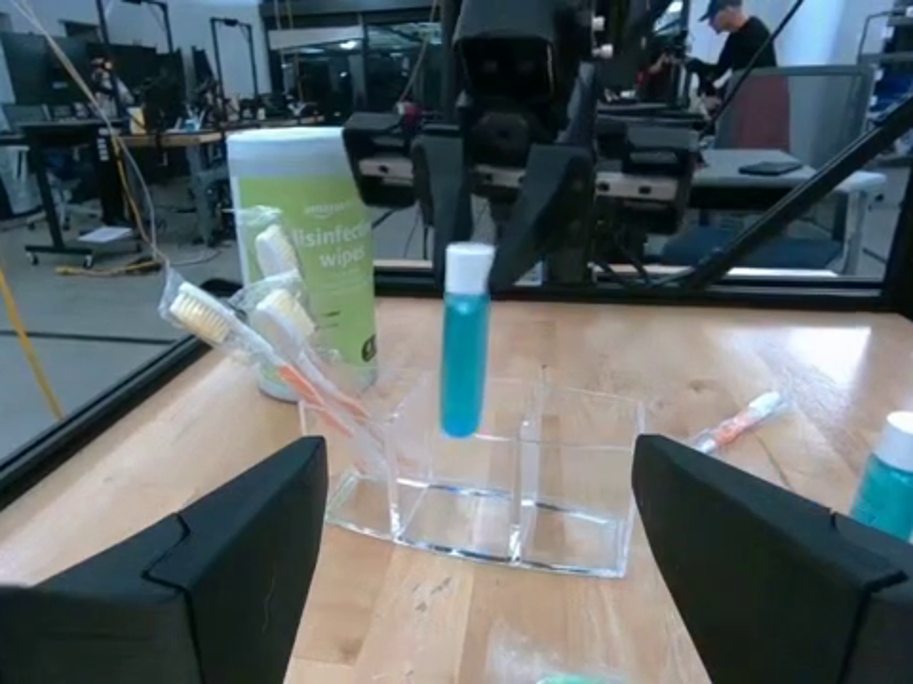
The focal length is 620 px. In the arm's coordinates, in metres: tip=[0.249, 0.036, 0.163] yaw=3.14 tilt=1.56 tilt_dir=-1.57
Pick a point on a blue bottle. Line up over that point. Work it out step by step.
Blue bottle: pixel (472, 257)
Going straight down, the gripper lands: below the image
Offset right in the image ≈ 0.014 m
Offset up in the image ≈ 0.178 m
Image right, in the arm's axes = (cos(yaw), sin(yaw)) = (cos(3.14), sin(3.14)) = (-1.000, 0.002)
Image up, in the arm's axes = (-sin(yaw), cos(yaw)) = (-0.002, -1.000)
Move = offset right × image right + offset up × image up = 0.014 × (-1.000, 0.002) + 0.178 × (-0.002, -1.000) = (-0.014, -0.178) m
Target = tip + move = (0.249, 0.036) + (-0.014, -0.178) = (0.235, -0.142) m
Distance to move = √((-0.014)² + (-0.178)²) = 0.179 m
Lined up to begin with (within 0.02 m)? 0.179 ≥ 0.02, so no
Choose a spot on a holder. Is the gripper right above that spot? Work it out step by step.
Holder: pixel (514, 496)
Going straight down, the gripper lands: below the image
Offset right in the image ≈ 0.043 m
Offset up in the image ≈ 0.237 m
Image right, in the arm's axes = (cos(yaw), sin(yaw)) = (cos(3.14), sin(3.14)) = (-1.000, 0.002)
Image up, in the arm's axes = (-sin(yaw), cos(yaw)) = (-0.002, -1.000)
Move = offset right × image right + offset up × image up = 0.043 × (-1.000, 0.002) + 0.237 × (-0.002, -1.000) = (-0.043, -0.237) m
Target = tip + move = (0.249, 0.036) + (-0.043, -0.237) = (0.206, -0.201) m
Distance to move = √((-0.043)² + (-0.237)²) = 0.241 m
Lined up (within 0.02 m)? 0.241 ≥ 0.02, so no
